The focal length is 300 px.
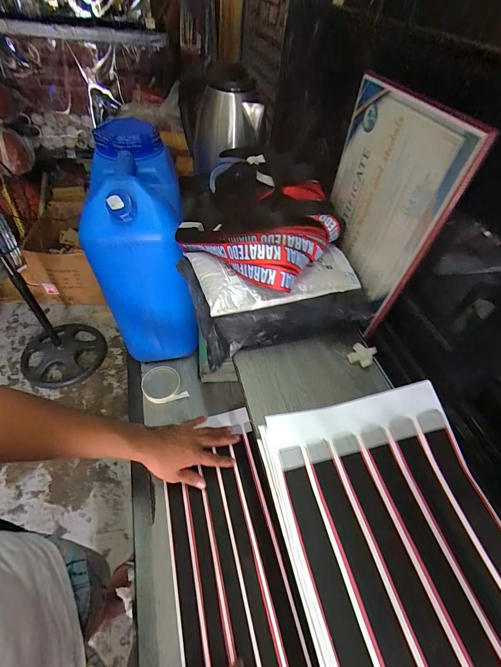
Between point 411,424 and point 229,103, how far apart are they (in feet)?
1.977

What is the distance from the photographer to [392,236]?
0.391m

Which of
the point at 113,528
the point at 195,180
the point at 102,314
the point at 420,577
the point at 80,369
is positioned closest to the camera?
the point at 420,577

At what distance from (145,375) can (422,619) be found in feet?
2.073

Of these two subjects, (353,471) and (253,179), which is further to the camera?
(253,179)

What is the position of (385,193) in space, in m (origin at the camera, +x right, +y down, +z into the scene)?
(0.173, -0.180, 0.389)

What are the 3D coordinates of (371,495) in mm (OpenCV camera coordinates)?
(129, 172, 323)

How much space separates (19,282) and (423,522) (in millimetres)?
1612

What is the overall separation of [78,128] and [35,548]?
2.407 m

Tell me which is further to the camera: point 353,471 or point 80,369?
point 80,369

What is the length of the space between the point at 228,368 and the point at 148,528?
34.0cm

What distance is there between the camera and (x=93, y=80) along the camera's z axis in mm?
1850

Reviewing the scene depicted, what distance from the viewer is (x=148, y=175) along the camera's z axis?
580 millimetres

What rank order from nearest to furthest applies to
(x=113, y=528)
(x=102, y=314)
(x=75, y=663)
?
(x=75, y=663)
(x=113, y=528)
(x=102, y=314)

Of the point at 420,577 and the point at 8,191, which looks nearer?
the point at 420,577

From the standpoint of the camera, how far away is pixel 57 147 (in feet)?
6.673

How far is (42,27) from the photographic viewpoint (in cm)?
165.9

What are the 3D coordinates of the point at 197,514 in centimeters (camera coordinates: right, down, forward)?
(-9.7, 33.4, 55.7)

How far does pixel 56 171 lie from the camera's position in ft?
6.925

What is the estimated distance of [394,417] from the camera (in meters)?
0.355

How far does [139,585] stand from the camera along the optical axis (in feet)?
1.705

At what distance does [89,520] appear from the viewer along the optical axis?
3.941 ft

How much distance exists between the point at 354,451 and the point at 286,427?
8.2cm
